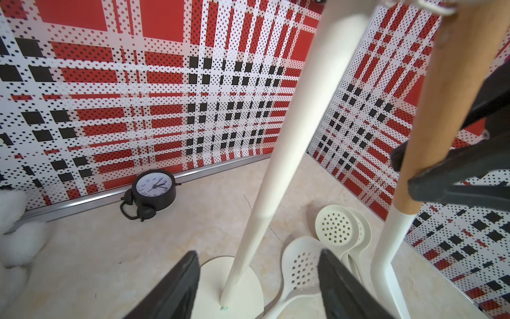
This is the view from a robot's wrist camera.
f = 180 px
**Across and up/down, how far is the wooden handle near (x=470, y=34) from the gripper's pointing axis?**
Right 8.0 cm and up 9.6 cm.

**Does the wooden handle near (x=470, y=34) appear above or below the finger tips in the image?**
Above.

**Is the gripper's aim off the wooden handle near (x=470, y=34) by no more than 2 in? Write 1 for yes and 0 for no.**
0

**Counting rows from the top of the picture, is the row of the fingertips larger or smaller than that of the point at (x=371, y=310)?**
Smaller.

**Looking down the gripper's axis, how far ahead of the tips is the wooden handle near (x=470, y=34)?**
1.8 cm.

